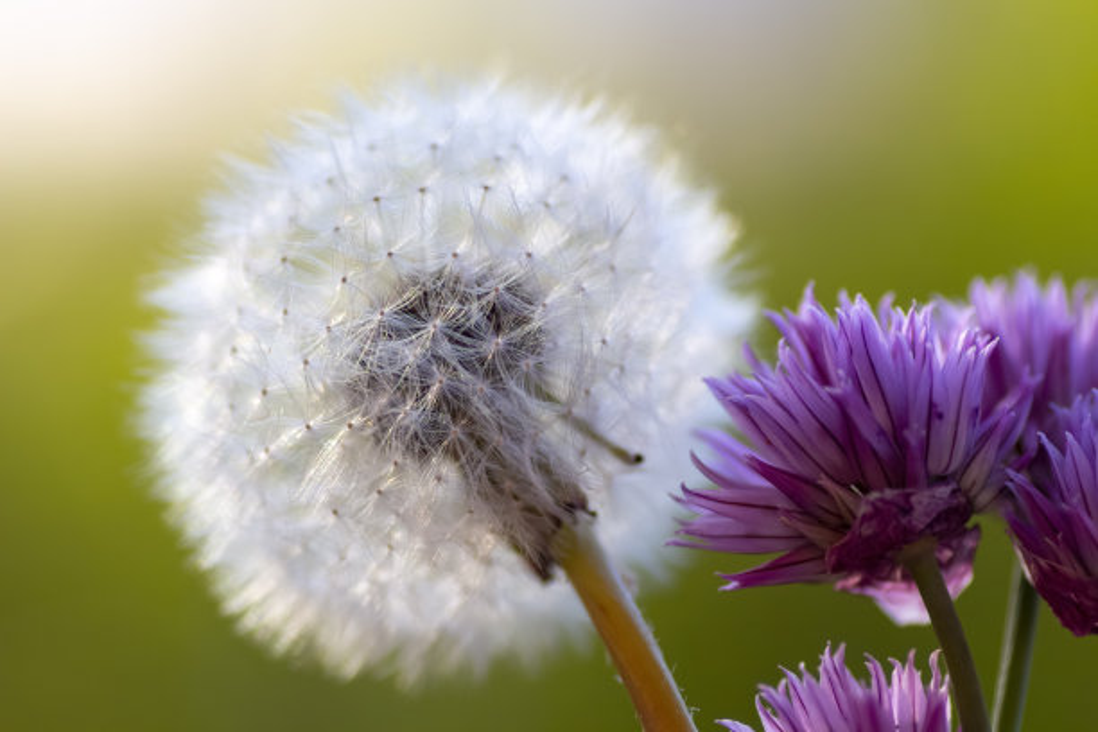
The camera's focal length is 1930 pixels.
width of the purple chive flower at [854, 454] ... 25 mm
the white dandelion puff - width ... 47 mm
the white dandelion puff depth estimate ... 153 mm
